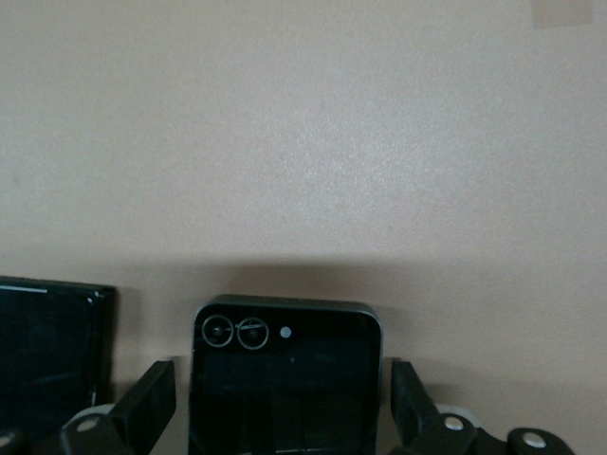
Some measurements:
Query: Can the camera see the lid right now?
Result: no
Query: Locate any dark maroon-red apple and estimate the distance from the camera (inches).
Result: This photo doesn't show any dark maroon-red apple.
